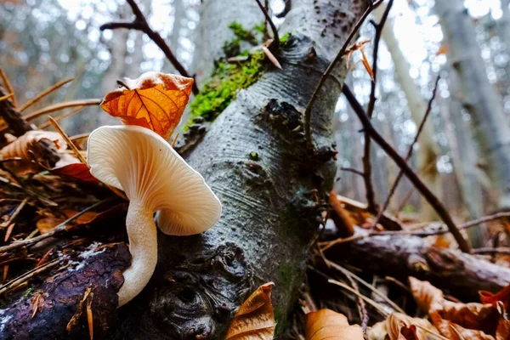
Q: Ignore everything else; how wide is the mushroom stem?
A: 1.2 centimeters
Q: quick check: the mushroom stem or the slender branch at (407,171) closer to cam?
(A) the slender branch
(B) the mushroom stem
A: B
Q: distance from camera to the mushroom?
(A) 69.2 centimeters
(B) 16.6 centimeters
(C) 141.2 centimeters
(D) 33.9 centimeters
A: B
